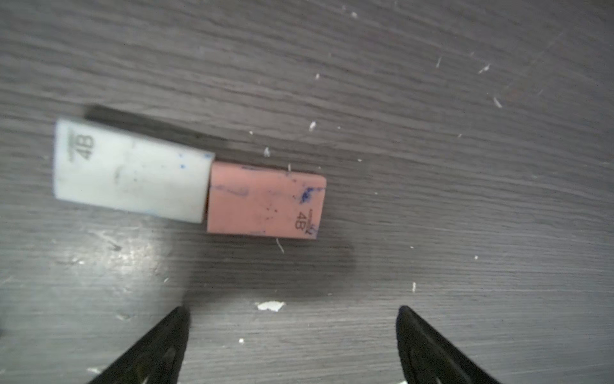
**Using the white eraser at (133, 170) as the anchor, say whether the pink eraser at (266, 202) is right or left of it in the image.**
Right

**The pink eraser at (266, 202) narrower than 5.1 cm? Return a boolean.**
True

